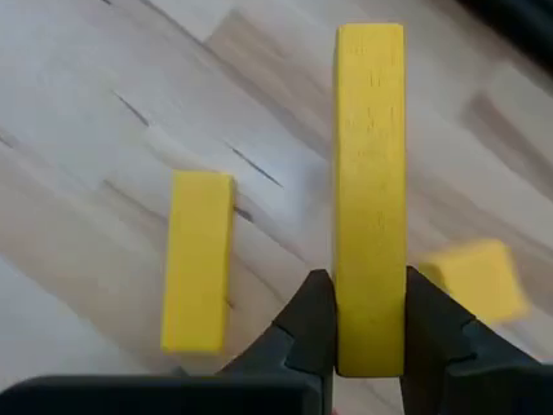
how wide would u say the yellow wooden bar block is 1.5 centimetres
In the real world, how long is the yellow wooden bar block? 7.6 centimetres
